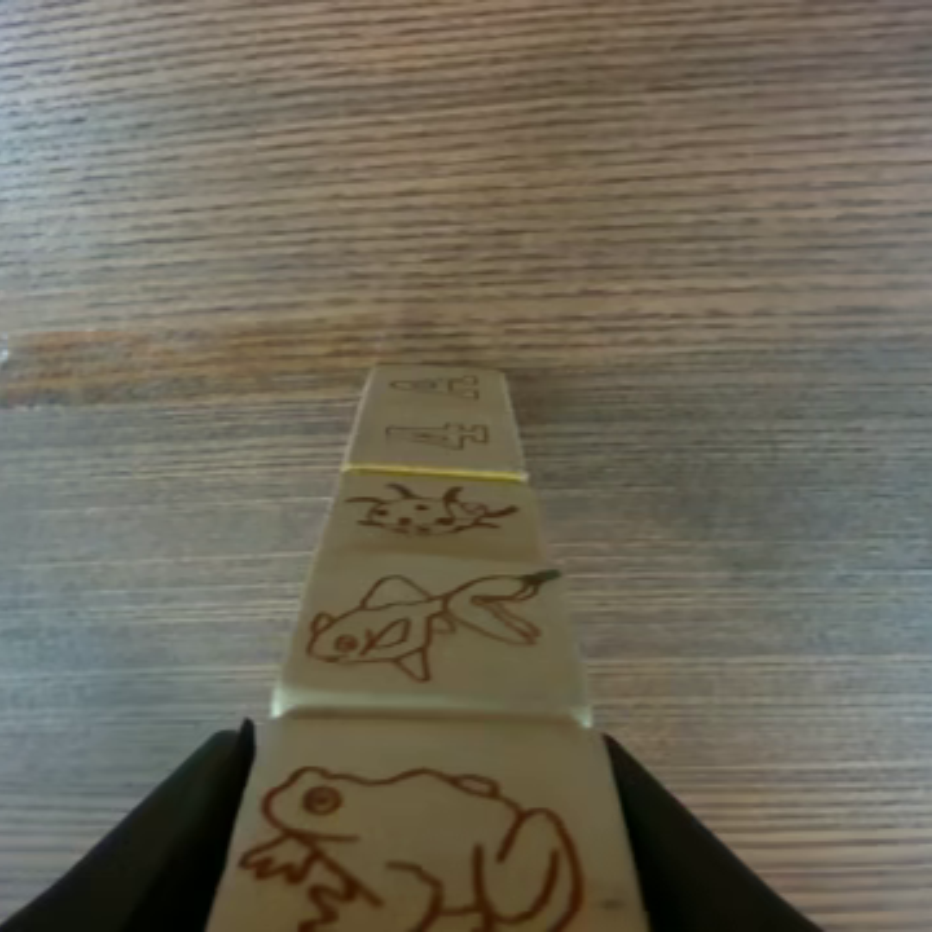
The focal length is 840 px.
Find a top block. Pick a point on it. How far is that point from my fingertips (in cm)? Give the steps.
Where the fingertips would meet: at (412, 772), depth ≈ 9.5 cm
Top block: at (436, 428), depth ≈ 14.9 cm
Forward = object depth − fingertip depth = 14.9 − 9.5 = 5.4 cm
Right of the fingertips ≈ 0.4 cm
Down from the fingertips ≈ -4.1 cm
Distance = √(forward² + right² + down²) = √(5.4² + 0.4² + (-4.1)²) = 6.8 cm
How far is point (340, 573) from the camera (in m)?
0.098
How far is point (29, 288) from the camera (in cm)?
18.6
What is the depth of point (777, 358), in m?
0.184
